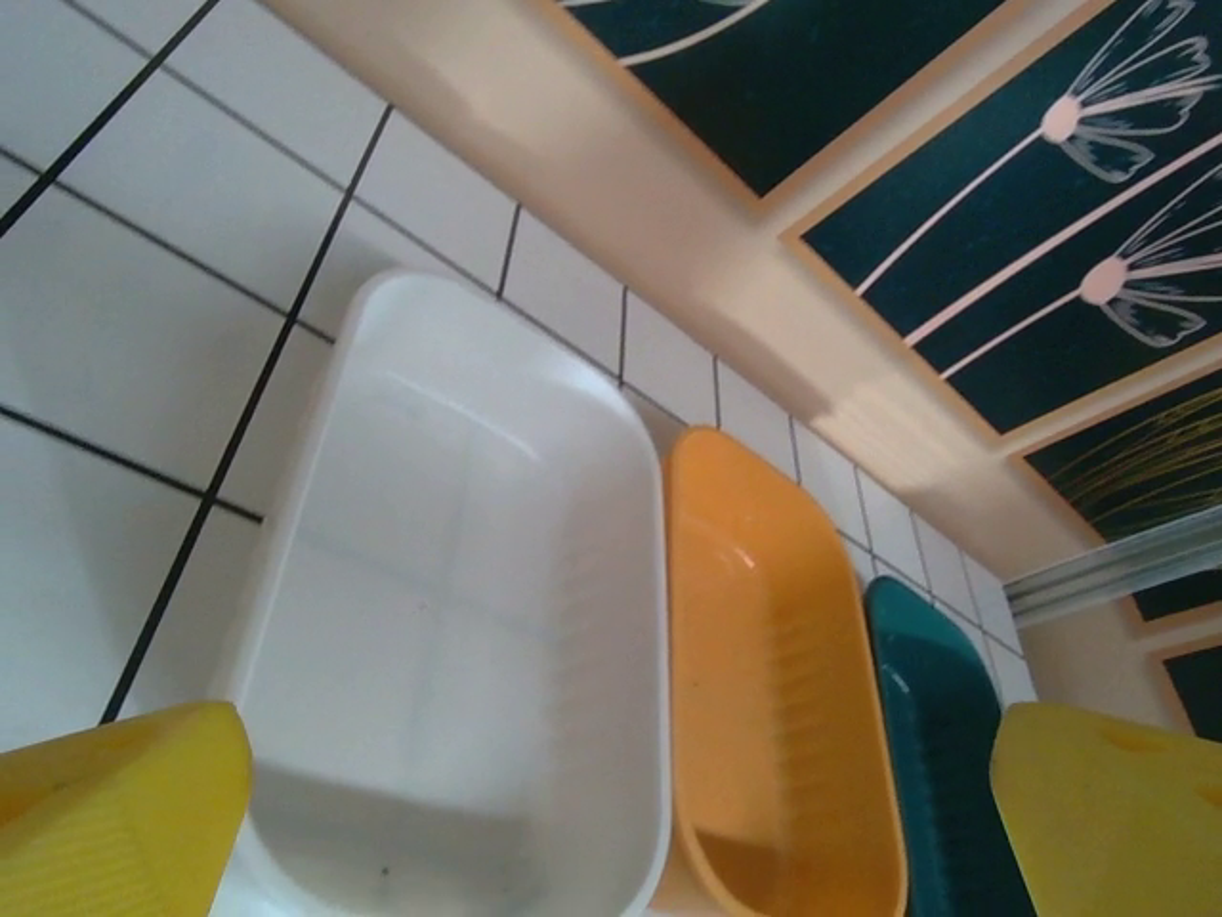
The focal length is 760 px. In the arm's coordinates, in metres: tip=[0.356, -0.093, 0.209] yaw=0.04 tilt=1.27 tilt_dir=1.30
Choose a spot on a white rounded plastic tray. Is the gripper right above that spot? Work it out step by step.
White rounded plastic tray: at (459, 574)
Where the gripper would land: (117, 916)
Gap right in the image ~ 0.088 m
Gap up in the image ~ 0.141 m
Image right, in the arm's axes = (cos(yaw), sin(yaw)) = (cos(0.04), sin(0.04)) = (0.999, 0.040)
Image up, in the arm's axes = (-sin(yaw), cos(yaw)) = (-0.040, 0.999)
Move = gap right * image right + gap up * image up = 0.088 * (0.999, 0.040) + 0.141 * (-0.040, 0.999) = (0.082, 0.144) m
Goal = tip + move = (0.356, -0.093) + (0.082, 0.144) = (0.438, 0.051) m
Distance to move = sqrt(0.082**2 + 0.144**2) = 0.166 m
Lined up (within 0.02 m)? 0.166 >= 0.02, so no
